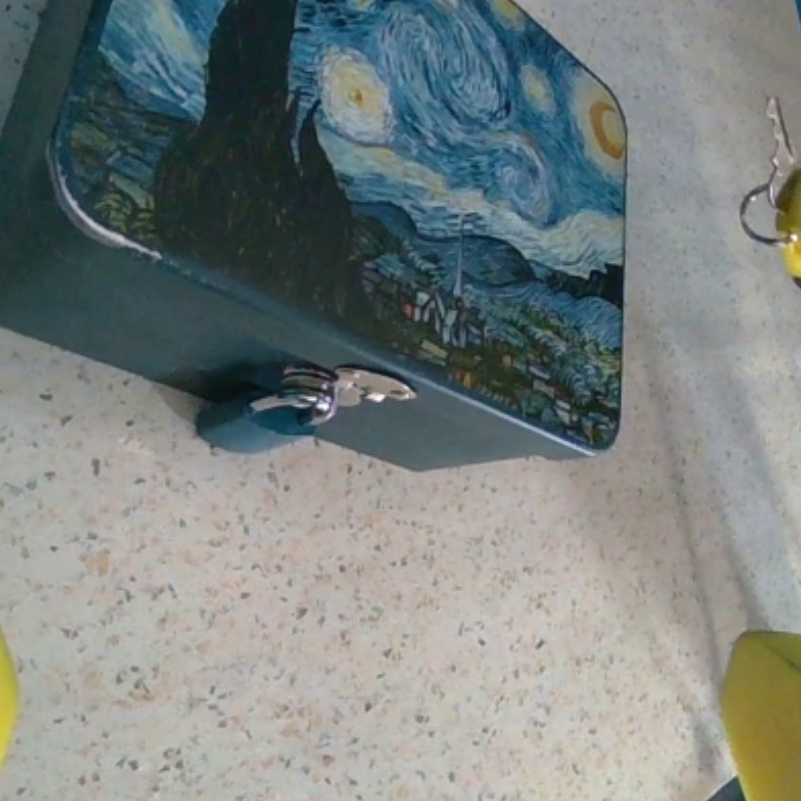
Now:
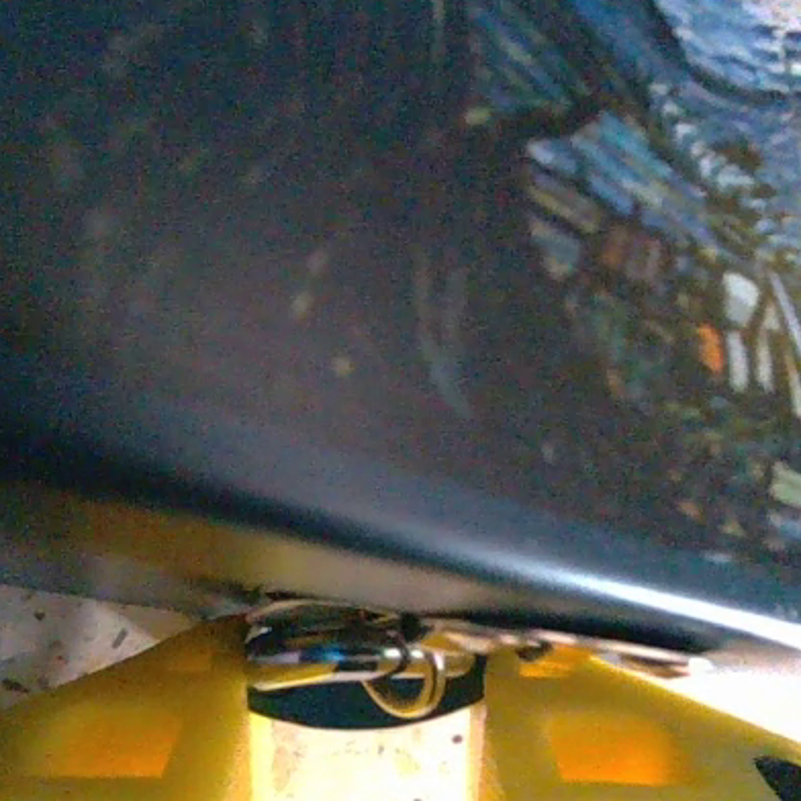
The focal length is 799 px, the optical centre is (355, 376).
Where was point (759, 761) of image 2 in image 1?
on the gripper
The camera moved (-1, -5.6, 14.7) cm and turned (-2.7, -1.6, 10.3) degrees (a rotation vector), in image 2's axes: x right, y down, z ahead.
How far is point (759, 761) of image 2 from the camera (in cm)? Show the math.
Same point in image 1: it moves with the camera, so can't triangulate
Estimated depth ≈ 6.1 cm
